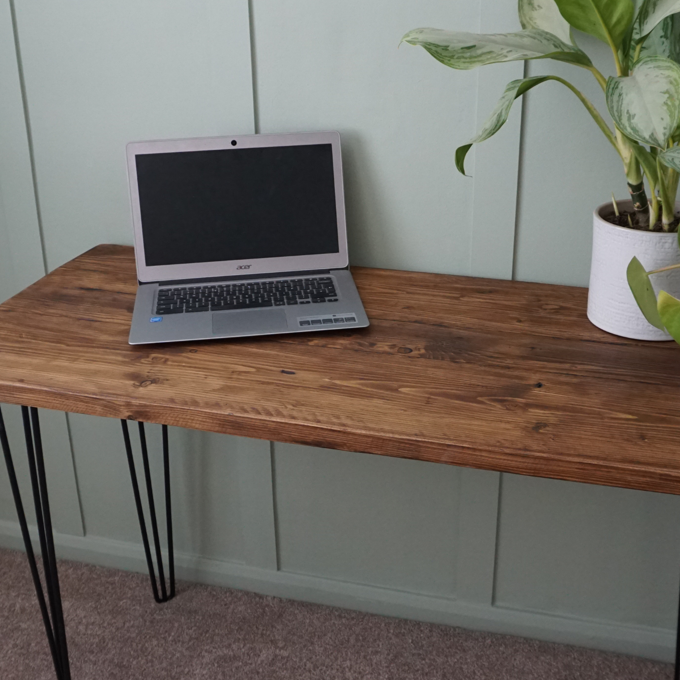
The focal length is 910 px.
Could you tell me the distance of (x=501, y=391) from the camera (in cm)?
118

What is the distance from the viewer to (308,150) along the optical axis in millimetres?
1549

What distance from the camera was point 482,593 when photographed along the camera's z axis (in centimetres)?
182

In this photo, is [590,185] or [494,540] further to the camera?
[494,540]

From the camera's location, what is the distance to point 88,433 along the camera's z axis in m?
1.97

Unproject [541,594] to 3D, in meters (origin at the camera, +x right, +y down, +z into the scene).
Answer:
(0.40, 0.51, 1.78)

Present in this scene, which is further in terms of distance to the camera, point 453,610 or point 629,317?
point 453,610

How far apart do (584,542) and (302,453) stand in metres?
0.58

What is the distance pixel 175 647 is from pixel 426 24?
126 cm

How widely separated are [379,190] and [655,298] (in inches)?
24.8

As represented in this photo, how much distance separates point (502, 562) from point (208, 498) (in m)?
0.63

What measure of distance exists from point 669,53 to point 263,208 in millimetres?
675

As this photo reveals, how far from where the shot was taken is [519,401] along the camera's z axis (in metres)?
1.15

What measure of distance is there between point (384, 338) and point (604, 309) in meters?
0.33

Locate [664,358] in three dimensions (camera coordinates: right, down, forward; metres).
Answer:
(0.45, 0.03, 1.25)

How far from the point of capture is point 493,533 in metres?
1.75

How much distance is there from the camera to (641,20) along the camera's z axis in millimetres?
1174

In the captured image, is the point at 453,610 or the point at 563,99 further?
the point at 453,610

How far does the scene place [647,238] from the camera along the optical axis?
48.9 inches

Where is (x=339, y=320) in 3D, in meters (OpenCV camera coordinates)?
(0.00, -0.03, 1.38)

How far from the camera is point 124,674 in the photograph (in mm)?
1768
